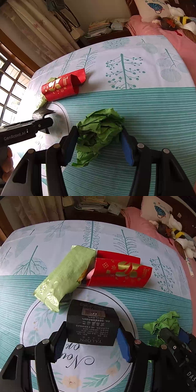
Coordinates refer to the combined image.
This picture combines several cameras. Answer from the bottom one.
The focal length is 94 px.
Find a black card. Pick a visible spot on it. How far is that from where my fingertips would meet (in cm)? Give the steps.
Where the fingertips would meet: at (90, 323), depth ≈ 13.1 cm
Black card: at (92, 323), depth ≈ 9.6 cm
Ahead = object depth - fingertip depth = 9.6 - 13.1 = -3.5 cm
Right of the fingertips ≈ 0.2 cm
Down from the fingertips ≈ -1.0 cm
Total distance = √(ahead² + right² + down²) = √((-3.5)² + 0.2² + (-1.0)²) = 3.6 cm
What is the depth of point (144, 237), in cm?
20.2
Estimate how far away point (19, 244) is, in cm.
17.2
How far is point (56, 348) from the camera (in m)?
0.07
